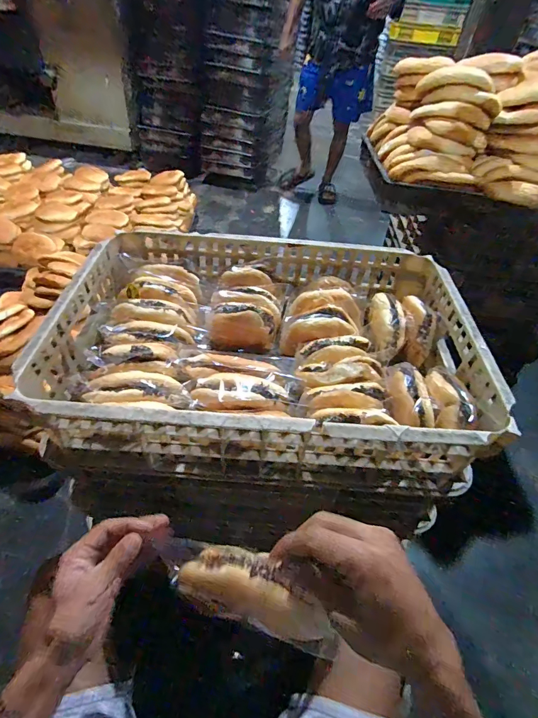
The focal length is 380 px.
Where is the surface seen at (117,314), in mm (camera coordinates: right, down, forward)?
(-252, -74, 630)

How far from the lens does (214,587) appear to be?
0.334 meters

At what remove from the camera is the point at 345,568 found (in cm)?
25.8

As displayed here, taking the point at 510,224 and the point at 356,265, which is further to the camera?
the point at 510,224

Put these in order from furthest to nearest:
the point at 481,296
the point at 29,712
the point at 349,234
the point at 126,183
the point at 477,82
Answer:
the point at 349,234 → the point at 126,183 → the point at 481,296 → the point at 477,82 → the point at 29,712

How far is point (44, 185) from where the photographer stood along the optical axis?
73.01 inches

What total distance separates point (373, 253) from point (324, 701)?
668 millimetres

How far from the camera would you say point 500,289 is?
43.25 inches

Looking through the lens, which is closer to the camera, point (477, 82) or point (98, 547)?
point (98, 547)

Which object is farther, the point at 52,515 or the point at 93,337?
the point at 52,515

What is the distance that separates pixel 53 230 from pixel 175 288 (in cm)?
134.1

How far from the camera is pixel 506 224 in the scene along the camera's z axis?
3.488 feet

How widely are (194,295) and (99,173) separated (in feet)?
5.876

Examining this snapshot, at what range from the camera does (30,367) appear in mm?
470

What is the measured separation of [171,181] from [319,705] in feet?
6.825

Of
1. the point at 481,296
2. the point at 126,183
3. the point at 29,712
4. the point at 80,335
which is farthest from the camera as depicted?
the point at 126,183

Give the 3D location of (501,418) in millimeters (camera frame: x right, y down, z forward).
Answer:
(289, 74, 472)

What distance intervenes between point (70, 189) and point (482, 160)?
1.837 metres

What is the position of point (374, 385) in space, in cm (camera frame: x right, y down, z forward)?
(14.8, 3.7, 53.5)

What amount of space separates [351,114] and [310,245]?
199.2 centimetres

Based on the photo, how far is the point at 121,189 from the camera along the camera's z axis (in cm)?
197.4

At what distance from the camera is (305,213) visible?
8.246ft

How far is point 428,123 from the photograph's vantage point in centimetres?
75.1
